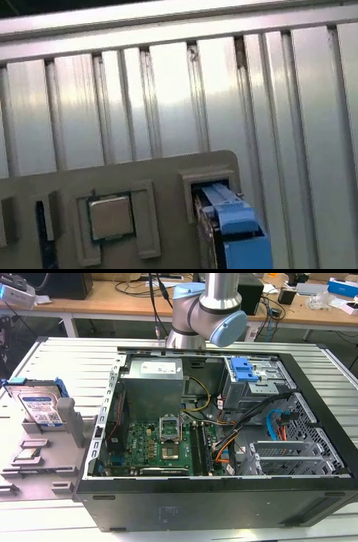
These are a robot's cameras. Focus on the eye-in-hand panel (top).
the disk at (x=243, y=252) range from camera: 18.8 cm
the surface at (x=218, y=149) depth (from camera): 34.9 cm
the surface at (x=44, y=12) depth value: 117.4 cm
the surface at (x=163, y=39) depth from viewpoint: 34.8 cm
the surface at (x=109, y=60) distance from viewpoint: 34.7 cm
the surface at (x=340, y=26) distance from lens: 35.3 cm
